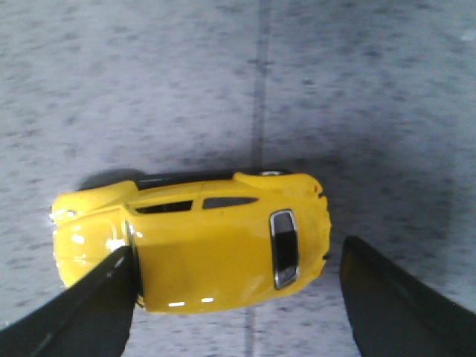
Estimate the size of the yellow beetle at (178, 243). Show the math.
Real span: about 8.9 cm
Edges: (55, 248), (329, 238)
Span in pixels = sqrt((329 - 55)^2 + (248 - 238)^2) = 274 px
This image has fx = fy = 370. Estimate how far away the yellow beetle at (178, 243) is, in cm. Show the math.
Distance = focal length * real span / span in pixels = 370 * 8.9 / 274 = 12.0 cm
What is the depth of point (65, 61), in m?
0.145
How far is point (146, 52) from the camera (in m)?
0.145
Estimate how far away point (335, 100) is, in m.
0.146
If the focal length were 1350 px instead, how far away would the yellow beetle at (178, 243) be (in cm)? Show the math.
Distance = focal length * real span / span in pixels = 1350 * 8.9 / 274 = 43.9 cm
